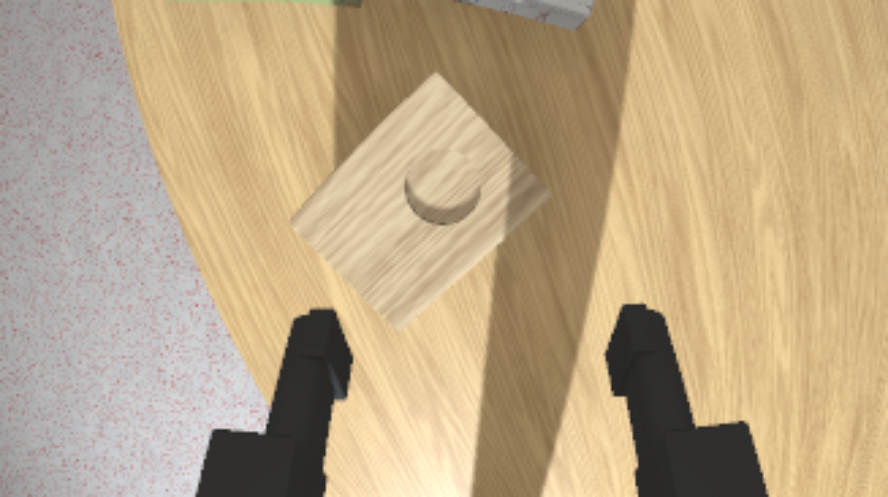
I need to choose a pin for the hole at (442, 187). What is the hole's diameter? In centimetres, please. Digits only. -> 3.3
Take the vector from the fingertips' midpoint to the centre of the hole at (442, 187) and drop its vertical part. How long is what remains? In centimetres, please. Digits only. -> 3.5
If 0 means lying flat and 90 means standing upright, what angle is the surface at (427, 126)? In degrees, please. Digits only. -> 0
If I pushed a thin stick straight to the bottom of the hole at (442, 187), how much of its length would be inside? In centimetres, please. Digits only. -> 0.4
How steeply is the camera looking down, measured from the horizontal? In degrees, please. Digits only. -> 74
